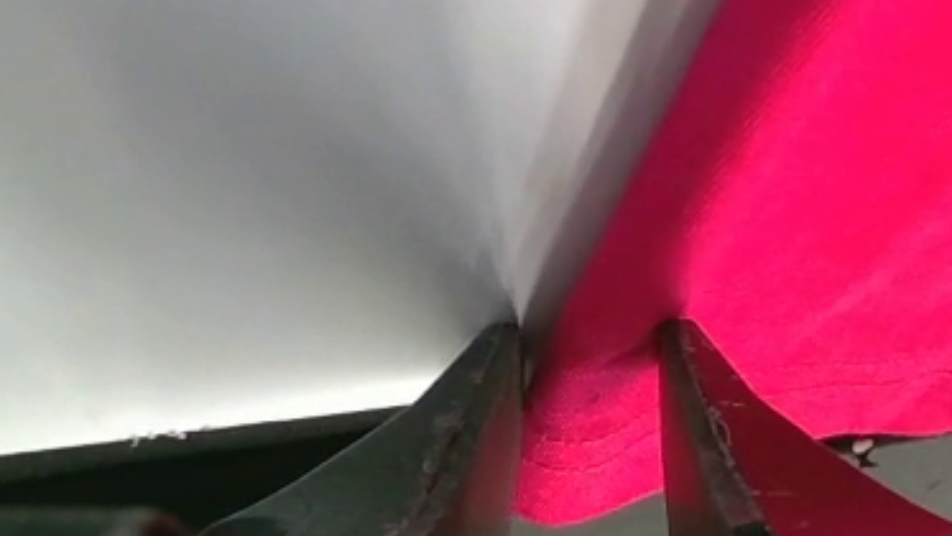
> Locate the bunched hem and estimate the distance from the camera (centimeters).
(x=593, y=447), 16 cm
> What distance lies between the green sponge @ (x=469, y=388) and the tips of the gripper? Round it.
I don't see the green sponge anywhere in the frame.
